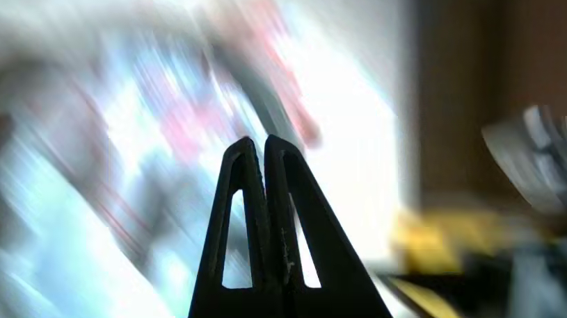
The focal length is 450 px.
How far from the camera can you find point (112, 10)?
56.3 centimetres

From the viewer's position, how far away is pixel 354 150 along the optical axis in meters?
0.866

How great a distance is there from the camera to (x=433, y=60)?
0.997 m

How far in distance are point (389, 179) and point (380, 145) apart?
69mm

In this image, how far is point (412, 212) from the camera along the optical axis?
930 millimetres

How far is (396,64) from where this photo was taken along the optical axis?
0.938 metres

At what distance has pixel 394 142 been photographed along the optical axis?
928mm

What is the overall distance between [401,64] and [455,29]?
0.182 m

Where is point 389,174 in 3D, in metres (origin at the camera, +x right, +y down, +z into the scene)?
(0.201, 0.030, 0.918)

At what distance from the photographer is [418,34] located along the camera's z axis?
982 millimetres

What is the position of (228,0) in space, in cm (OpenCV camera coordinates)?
(-8.4, -23.9, 68.2)

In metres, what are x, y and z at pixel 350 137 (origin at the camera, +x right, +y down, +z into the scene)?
(0.121, -0.039, 0.863)

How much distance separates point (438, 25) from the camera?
101.3 cm

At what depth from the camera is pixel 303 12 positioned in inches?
31.14

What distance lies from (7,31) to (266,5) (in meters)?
0.391

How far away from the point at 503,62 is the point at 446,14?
15.3cm

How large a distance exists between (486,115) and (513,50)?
0.137 meters

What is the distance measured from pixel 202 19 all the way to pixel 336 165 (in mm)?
353
